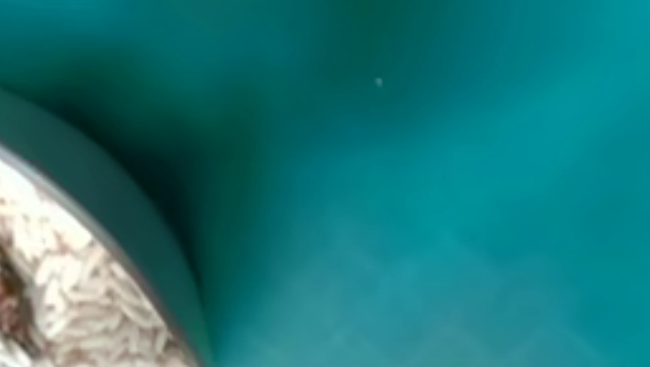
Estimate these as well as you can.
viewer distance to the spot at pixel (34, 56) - 0.13 meters
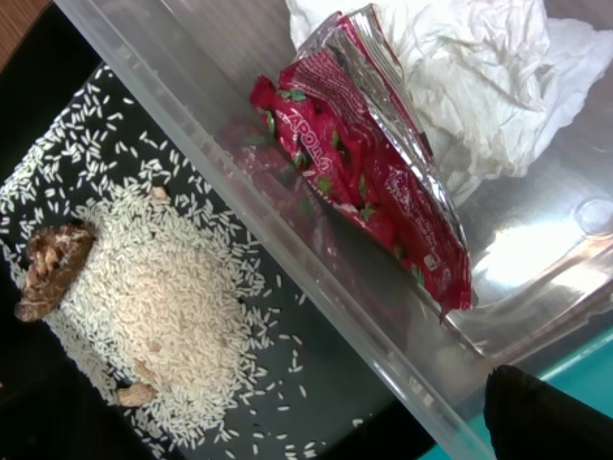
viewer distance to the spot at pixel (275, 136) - 0.20 meters
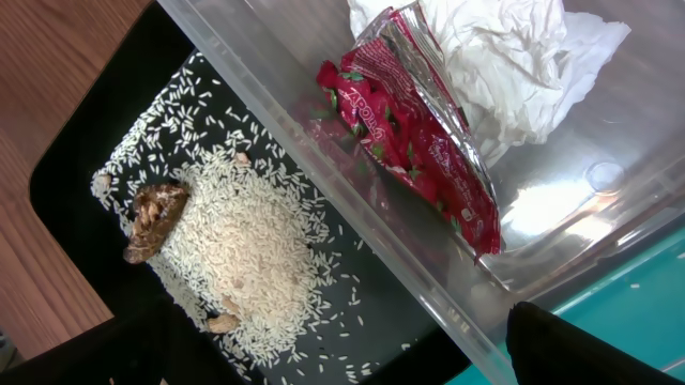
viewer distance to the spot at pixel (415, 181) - 0.16 meters
